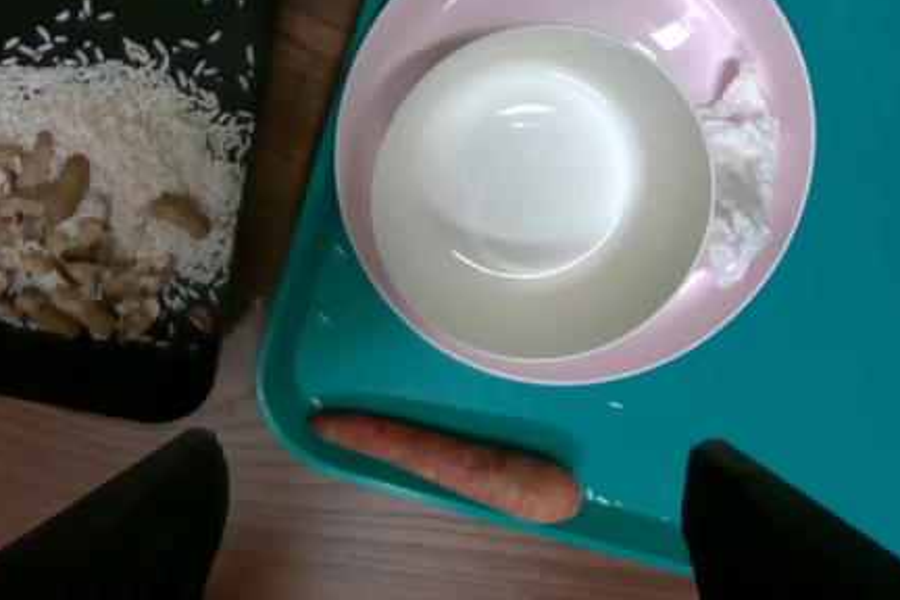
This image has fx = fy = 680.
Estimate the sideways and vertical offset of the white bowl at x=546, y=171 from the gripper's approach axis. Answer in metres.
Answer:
0.036 right; 0.030 down
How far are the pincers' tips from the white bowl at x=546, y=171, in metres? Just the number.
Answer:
0.194
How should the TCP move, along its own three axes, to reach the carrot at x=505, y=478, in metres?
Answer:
0.021 right; 0.156 down; 0.145 forward
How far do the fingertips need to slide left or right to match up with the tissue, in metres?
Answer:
0.112 right
